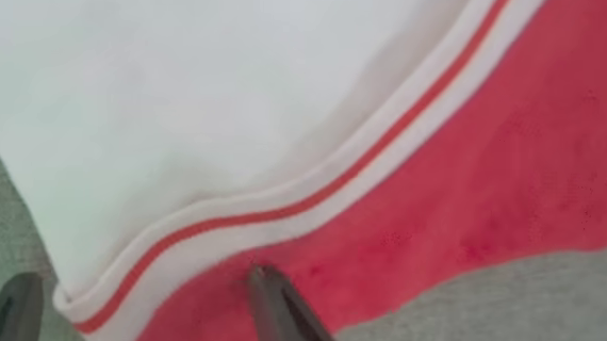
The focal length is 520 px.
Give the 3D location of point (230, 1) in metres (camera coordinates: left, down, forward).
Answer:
(0.015, -0.034, 0.106)

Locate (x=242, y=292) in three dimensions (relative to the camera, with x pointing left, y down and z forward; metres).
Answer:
(0.014, 0.029, 0.124)

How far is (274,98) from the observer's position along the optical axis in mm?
116

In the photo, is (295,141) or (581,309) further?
(581,309)

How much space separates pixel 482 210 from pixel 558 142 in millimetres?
26

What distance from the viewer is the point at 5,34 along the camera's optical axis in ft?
0.307

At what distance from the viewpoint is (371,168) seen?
127mm

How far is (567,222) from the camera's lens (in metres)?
0.160

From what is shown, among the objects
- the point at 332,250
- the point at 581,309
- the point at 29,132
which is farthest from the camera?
the point at 581,309

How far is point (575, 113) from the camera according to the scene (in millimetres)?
154

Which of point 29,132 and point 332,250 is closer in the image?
point 29,132

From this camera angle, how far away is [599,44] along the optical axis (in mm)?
152

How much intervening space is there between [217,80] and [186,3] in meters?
0.017

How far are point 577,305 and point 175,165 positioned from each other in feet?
0.403

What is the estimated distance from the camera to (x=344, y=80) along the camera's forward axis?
12.1cm

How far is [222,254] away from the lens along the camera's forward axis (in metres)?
0.118

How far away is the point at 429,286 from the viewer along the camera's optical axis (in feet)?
0.486

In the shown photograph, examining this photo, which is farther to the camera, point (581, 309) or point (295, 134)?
point (581, 309)

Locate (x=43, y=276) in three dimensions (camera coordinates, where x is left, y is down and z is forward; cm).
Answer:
(5.8, 2.4, 10.8)

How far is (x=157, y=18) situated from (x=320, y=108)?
41 millimetres

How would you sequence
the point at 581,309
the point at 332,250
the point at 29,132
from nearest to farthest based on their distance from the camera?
the point at 29,132, the point at 332,250, the point at 581,309

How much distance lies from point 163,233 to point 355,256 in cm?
4.7

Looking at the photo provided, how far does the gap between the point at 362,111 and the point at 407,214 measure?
29mm
